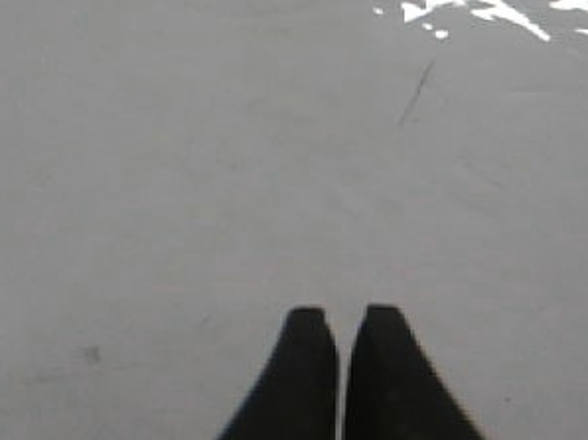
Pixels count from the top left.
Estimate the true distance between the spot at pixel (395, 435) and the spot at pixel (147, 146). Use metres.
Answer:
Looks like 0.145 metres.
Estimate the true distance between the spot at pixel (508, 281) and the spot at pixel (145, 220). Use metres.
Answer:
Looks like 0.079 metres.
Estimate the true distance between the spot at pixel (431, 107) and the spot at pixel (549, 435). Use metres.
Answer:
Looks like 0.072 metres.
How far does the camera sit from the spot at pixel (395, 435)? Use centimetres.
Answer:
Around 8.7 centimetres.
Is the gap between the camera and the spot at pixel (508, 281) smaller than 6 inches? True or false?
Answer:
false
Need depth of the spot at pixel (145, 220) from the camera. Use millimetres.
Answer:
Estimated at 217 millimetres.
